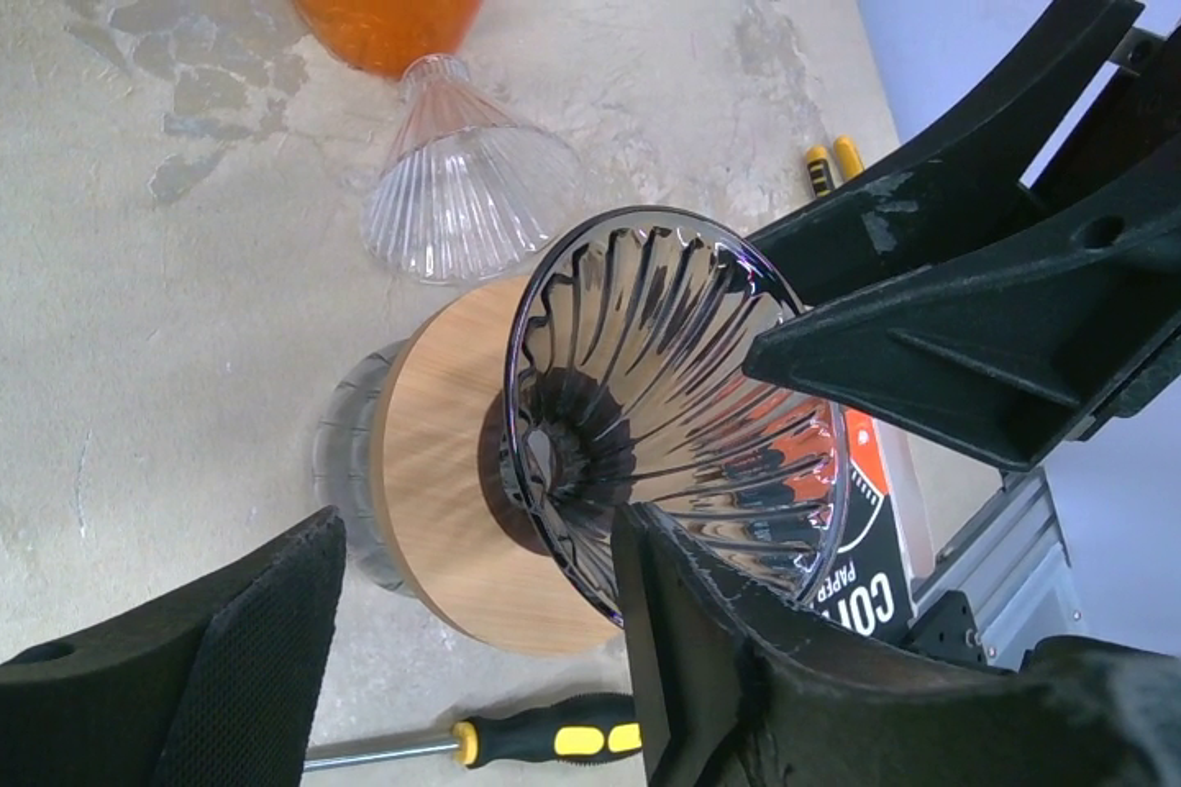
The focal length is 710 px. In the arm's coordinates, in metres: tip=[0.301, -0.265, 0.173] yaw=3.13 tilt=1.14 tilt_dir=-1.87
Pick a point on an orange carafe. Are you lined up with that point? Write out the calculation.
Orange carafe: at (381, 33)
Spot straight below the gripper: (392, 523)
Gap right in the picture ≈ 0.014 m
Gap up in the picture ≈ 0.212 m
Picture right, in the arm's axes = (cos(yaw), sin(yaw)) = (cos(3.13), sin(3.13)) = (-1.000, 0.012)
Picture up, in the arm's axes = (-sin(yaw), cos(yaw)) = (-0.012, -1.000)
Move = gap right × picture right + gap up × picture up = 0.014 × (-1.000, 0.012) + 0.212 × (-0.012, -1.000) = (-0.017, -0.212) m
Goal = tip + move = (0.301, -0.265) + (-0.017, -0.212) = (0.284, -0.477) m
Distance to move = √((-0.017)² + (-0.212)²) = 0.213 m
Lined up (within 0.02 m)? 0.213 ≥ 0.02, so no
